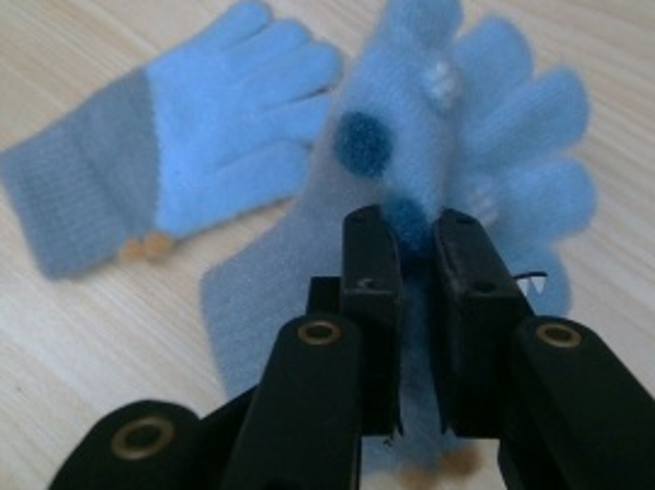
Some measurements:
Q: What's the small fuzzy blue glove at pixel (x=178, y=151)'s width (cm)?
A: 7.2 cm
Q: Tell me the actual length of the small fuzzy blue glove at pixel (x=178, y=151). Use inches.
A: 5.4 in
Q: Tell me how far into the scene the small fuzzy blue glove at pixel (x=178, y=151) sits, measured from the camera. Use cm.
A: 20.3 cm
